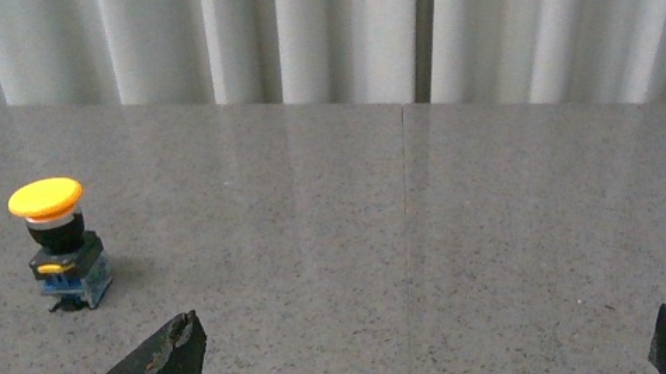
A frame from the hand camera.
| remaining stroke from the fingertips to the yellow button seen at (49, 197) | 20 cm. |
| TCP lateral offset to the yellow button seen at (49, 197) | Left: 19 cm. |
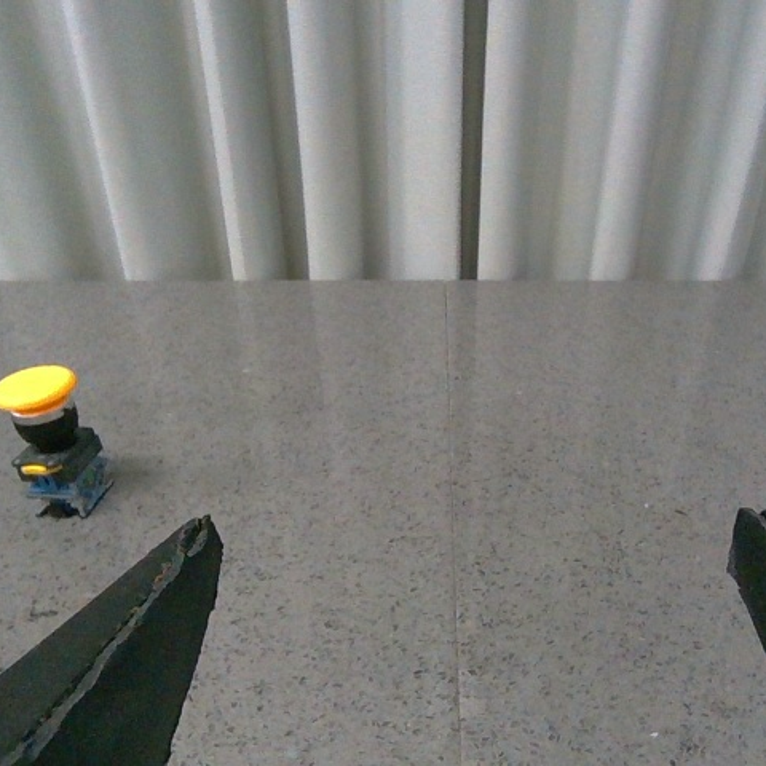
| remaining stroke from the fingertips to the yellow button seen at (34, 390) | 20 cm. |
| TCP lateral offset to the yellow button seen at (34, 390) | Left: 20 cm. |
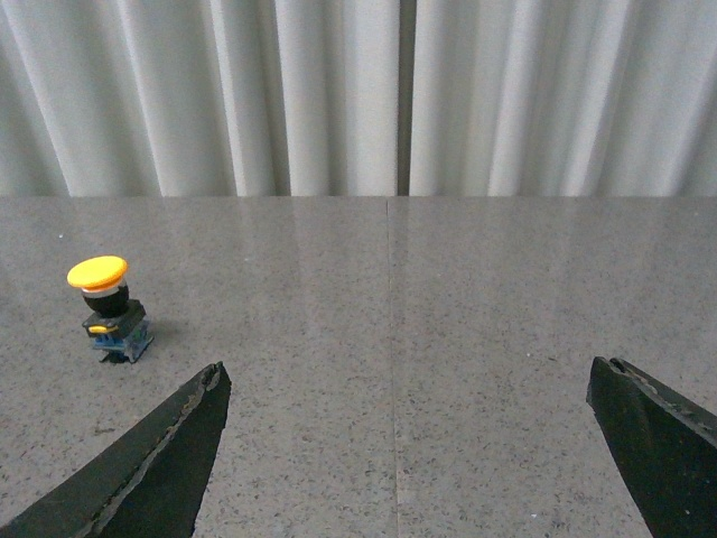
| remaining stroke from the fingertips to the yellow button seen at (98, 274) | 20 cm. |
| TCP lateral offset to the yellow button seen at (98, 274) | Left: 20 cm. |
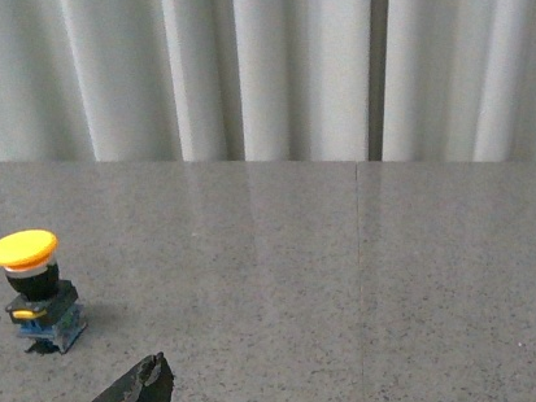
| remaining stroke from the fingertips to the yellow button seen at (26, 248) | 20 cm. |
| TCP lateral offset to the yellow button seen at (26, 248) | Left: 19 cm. |
